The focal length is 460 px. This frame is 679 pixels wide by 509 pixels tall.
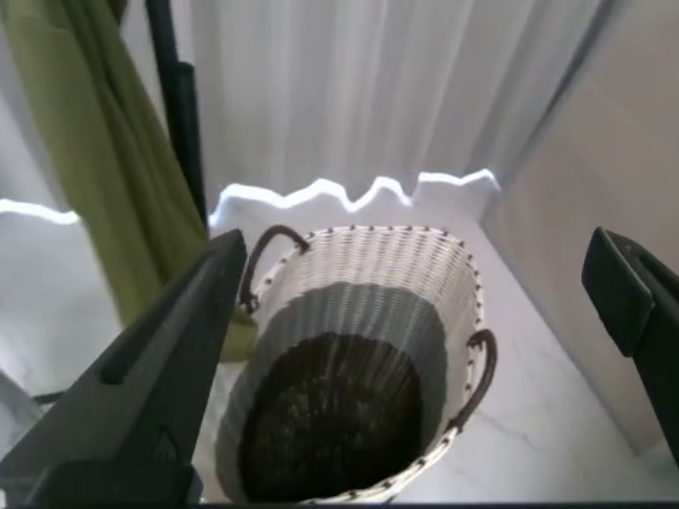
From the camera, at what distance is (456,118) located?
1.317 m

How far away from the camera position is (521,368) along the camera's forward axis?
1134 millimetres

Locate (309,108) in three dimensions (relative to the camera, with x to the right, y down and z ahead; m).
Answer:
(-0.077, -0.380, 1.208)

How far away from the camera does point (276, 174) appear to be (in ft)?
4.503

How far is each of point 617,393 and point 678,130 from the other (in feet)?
1.989

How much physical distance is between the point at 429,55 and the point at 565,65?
414 millimetres

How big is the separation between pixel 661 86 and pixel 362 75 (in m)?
0.675

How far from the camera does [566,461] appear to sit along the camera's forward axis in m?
0.980

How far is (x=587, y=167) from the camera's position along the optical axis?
110.9 cm

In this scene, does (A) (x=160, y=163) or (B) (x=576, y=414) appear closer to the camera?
(A) (x=160, y=163)

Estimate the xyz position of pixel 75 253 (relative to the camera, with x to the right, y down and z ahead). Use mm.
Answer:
(-662, -2, 1217)

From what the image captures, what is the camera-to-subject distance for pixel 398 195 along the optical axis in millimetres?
1529

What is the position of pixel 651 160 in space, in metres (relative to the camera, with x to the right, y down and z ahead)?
(0.680, -0.206, 0.941)

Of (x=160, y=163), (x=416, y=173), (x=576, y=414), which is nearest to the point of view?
(x=160, y=163)

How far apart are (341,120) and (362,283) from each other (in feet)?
1.879

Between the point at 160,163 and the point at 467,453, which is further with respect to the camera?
the point at 467,453

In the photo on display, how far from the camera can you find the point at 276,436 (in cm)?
91.5

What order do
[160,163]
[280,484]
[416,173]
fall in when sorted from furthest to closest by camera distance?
1. [416,173]
2. [280,484]
3. [160,163]

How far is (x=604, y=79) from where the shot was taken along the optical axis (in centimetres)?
105.2

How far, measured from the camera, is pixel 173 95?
0.463 metres

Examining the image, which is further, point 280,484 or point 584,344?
point 584,344

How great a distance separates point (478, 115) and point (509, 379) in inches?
29.65

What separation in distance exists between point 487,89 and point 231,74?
2.235ft
